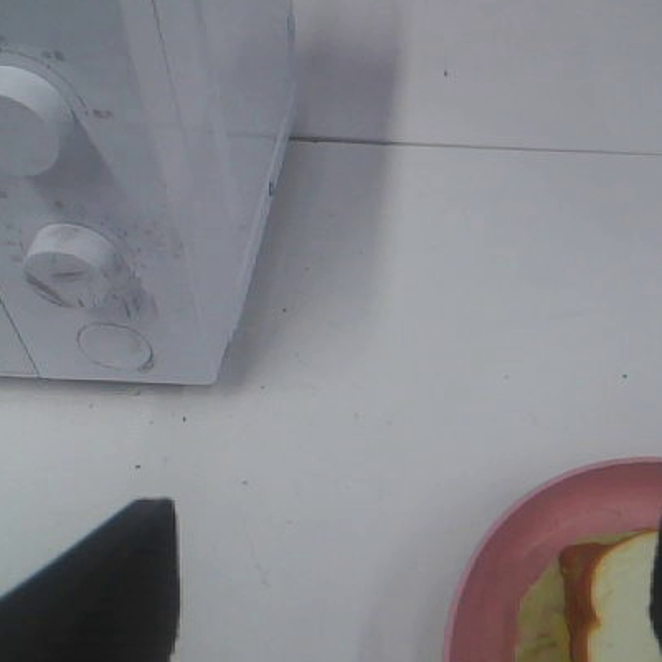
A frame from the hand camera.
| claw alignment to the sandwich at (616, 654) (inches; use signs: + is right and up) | [+3, -6] |
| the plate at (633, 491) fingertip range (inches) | 12 |
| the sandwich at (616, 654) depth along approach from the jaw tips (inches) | 6 |
